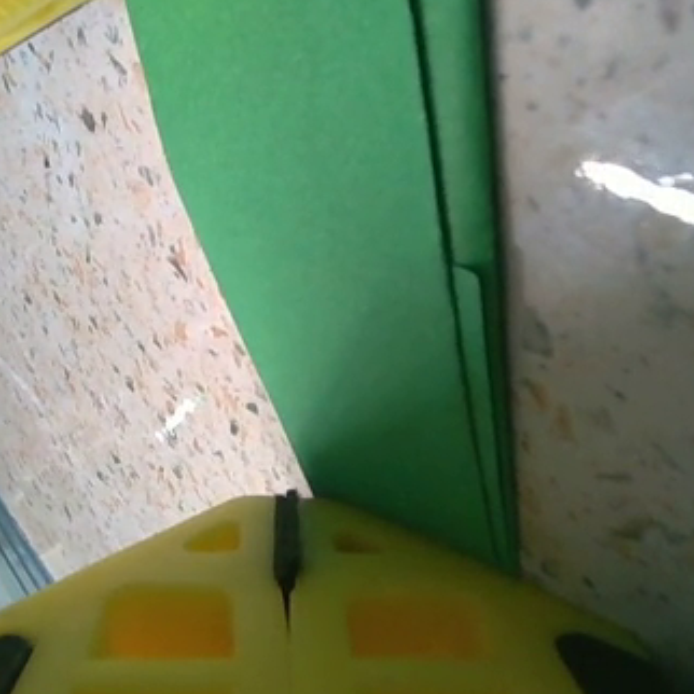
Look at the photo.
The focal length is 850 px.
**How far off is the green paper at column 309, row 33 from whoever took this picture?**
6.4 centimetres.

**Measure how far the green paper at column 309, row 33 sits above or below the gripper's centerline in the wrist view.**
Up 5.7 centimetres.

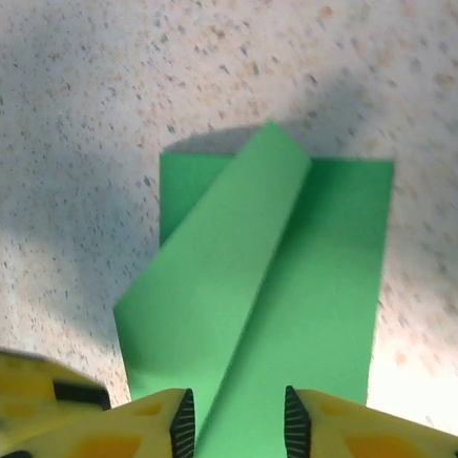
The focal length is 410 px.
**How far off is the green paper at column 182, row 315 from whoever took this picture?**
15.1 centimetres.

